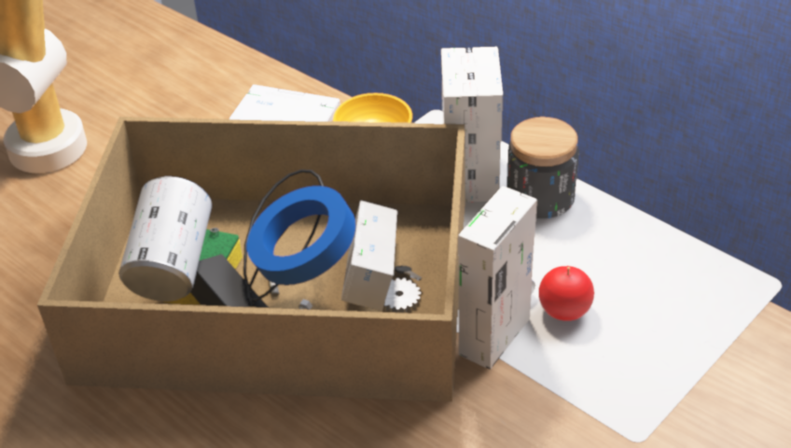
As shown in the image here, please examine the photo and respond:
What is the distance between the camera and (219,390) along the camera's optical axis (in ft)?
3.816

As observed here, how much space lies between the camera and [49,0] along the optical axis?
1.749 metres

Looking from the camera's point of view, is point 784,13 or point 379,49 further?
point 379,49

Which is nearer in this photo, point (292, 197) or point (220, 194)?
point (292, 197)

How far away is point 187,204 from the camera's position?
1158 mm

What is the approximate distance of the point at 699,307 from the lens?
1224 mm

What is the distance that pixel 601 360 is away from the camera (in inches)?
46.26

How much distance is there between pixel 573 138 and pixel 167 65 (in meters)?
0.622

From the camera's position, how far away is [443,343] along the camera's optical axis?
108.4 cm

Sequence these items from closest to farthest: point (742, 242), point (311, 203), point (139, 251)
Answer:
point (139, 251)
point (311, 203)
point (742, 242)

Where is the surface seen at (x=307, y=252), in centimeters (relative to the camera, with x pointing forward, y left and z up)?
(113.4, 8.8, -2.8)

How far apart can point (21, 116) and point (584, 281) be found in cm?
71.7

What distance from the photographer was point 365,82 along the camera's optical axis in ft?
6.740

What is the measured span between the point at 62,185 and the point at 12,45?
0.188 meters

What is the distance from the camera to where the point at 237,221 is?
135.1cm

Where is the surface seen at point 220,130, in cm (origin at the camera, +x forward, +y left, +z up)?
(130.9, 20.1, 10.8)

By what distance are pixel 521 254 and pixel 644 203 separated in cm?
67.8
